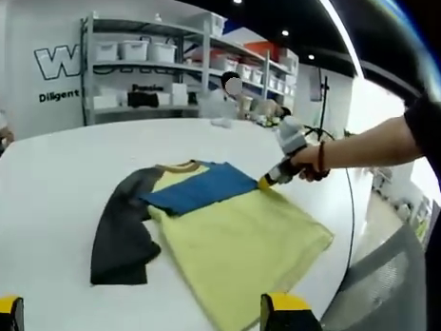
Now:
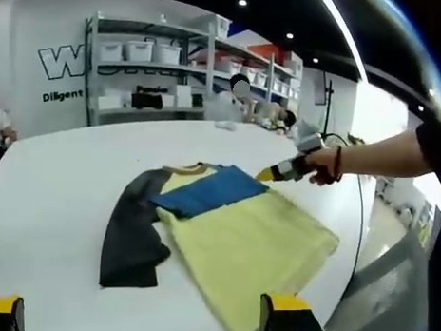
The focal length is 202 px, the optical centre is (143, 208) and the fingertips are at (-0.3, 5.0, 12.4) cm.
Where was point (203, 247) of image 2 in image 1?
[194, 245]
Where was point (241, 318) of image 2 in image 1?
[232, 315]
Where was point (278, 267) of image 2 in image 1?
[271, 264]
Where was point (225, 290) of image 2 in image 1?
[216, 287]
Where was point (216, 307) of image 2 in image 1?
[206, 305]
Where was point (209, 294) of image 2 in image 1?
[199, 291]
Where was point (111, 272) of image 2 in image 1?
[102, 270]
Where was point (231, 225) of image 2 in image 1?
[222, 222]
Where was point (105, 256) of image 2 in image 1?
[95, 254]
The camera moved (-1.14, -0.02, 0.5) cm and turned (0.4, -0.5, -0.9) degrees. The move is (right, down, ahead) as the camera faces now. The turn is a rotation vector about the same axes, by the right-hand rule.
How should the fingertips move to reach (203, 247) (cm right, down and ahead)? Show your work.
Match in image 1: (194, 245)
Lens distortion: small
Without the rotation = (194, 245) rotated by (-0.4, 0.5, 0.9) degrees = (195, 247)
Parallax in x = 195 - 203 = -8 px, too small to triangulate
Depth ~ 29.3 cm
Right of the camera ~ 9.2 cm
Down from the camera ~ 6.0 cm
From the fingertips = (right, down, depth) - fingertips = (9.2, 6.0, 29.3) - (-0.3, 5.0, 12.4) = (9.5, 1.0, 16.9) cm
Between the fingers? no
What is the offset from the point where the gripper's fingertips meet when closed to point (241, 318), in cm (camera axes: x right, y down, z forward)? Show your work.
Match in image 1: (232, 315)
Lens distortion: too large to triangulate
Depth ~ 19.2 cm
Right of the camera ~ 11.6 cm
Down from the camera ~ 13.0 cm
From the fingertips = (right, down, depth) - fingertips = (11.6, 13.0, 19.2) - (-0.3, 5.0, 12.4) = (11.9, 8.0, 6.8) cm
Between the fingers? no
